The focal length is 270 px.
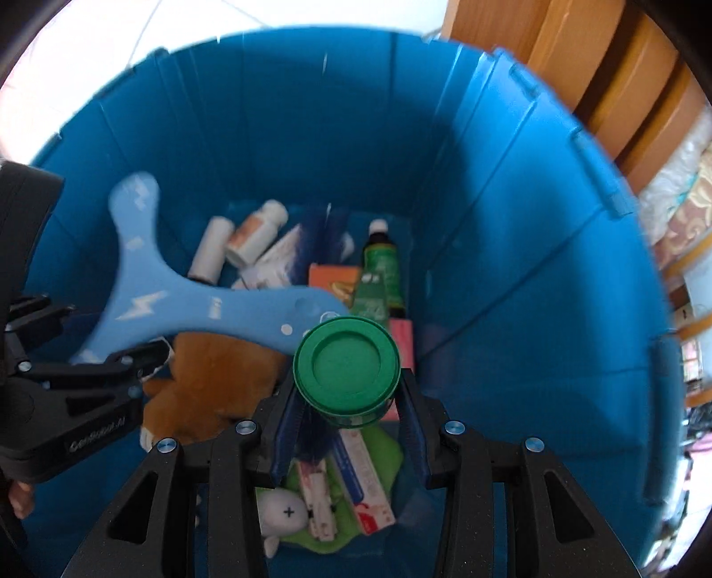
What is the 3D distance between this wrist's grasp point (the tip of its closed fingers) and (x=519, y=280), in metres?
0.108

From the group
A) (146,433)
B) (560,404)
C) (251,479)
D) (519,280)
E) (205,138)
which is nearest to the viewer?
(251,479)

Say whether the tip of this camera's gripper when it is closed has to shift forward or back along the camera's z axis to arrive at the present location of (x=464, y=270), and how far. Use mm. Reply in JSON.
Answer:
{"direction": "forward", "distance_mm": 78}

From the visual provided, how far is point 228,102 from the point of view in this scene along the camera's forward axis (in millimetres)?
238

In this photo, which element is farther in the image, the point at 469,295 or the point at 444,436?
the point at 469,295

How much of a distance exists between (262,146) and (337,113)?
110mm

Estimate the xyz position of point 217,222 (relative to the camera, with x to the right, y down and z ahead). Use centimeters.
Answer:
(-18.7, -11.2, 33.7)

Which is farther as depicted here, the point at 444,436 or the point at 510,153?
the point at 510,153

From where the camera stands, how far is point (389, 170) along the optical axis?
0.315 m

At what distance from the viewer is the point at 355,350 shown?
0.332 ft

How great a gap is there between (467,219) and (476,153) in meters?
0.065

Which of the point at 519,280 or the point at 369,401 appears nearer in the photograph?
the point at 369,401

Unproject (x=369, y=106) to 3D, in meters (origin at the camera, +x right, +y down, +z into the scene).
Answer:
(0.019, -0.215, 0.242)

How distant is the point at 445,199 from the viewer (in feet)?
0.857

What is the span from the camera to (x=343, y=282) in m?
0.295

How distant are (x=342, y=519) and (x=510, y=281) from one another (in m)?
0.255

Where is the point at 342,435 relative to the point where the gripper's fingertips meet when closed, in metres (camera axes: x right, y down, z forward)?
(-0.009, 0.082, 0.093)

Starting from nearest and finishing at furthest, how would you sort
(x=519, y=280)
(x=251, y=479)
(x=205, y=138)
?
(x=251, y=479) < (x=519, y=280) < (x=205, y=138)

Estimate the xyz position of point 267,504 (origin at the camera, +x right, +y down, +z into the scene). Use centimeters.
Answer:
(-7.5, 17.8, 18.5)

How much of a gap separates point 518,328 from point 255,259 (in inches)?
12.14

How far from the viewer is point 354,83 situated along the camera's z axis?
0.717 ft

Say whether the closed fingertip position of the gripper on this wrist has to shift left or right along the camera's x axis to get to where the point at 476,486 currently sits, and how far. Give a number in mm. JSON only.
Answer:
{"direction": "right", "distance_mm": 29}

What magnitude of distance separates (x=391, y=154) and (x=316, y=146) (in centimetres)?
9.3

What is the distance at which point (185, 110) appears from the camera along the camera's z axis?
229mm

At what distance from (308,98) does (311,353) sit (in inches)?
11.17

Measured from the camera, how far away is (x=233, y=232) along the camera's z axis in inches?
13.68

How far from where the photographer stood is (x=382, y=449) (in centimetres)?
22.4
